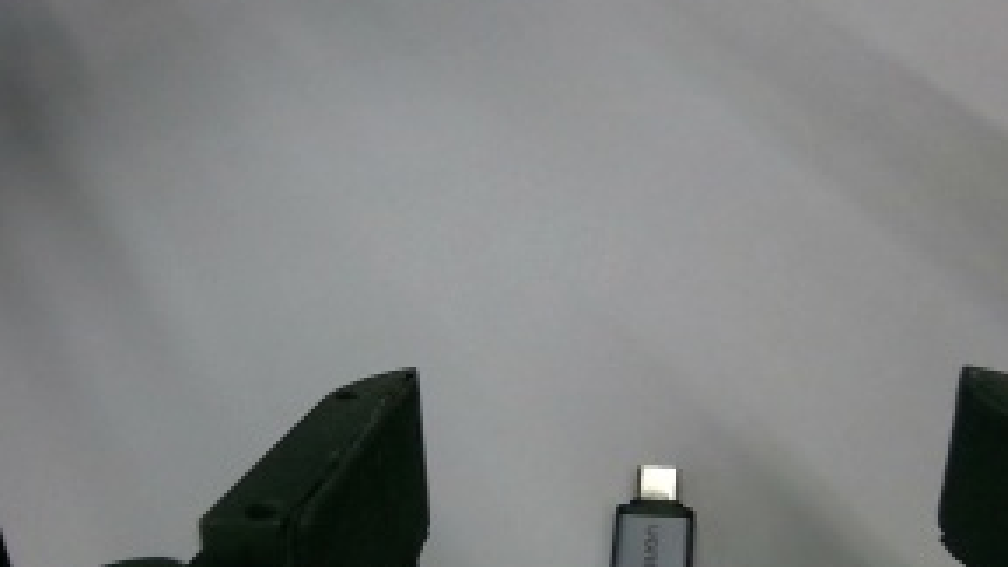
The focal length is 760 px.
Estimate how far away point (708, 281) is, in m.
0.162
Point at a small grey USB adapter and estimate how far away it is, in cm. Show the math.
Pixel: (652, 523)
Opposite edges: (614, 540), (691, 540)
Span in the image = 691 - 614 = 77 px
Real span ≈ 1.4 cm
Depth = focal length * real span / span in the image = 760 * 1.4 / 77 = 13.8 cm
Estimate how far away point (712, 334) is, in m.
0.157
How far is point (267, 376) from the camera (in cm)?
16.7
